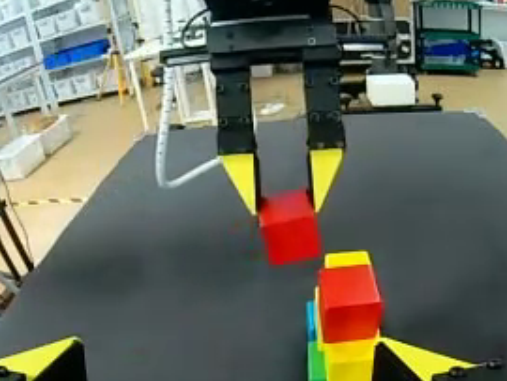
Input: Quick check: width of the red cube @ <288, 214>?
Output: approximately 30mm
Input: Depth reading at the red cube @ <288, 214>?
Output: approximately 220mm
